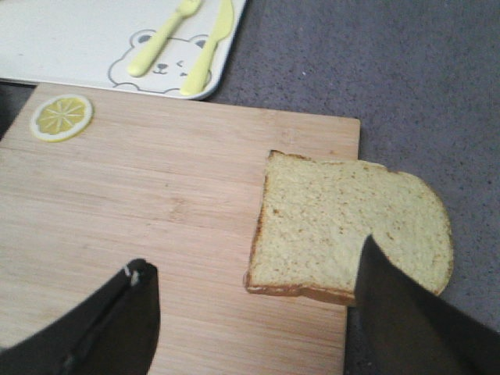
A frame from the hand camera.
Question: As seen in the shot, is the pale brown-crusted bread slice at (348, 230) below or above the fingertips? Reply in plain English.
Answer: In the shot, the pale brown-crusted bread slice at (348, 230) is above the fingertips.

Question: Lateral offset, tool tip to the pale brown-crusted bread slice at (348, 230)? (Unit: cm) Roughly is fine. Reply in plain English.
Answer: Best guess: 7 cm to the right.

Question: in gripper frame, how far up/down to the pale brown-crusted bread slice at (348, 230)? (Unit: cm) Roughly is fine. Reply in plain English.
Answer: It's 7 cm down in the gripper's frame.

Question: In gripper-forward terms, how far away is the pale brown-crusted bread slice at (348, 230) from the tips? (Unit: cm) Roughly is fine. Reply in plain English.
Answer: Roughly 16 cm ahead of the tips.

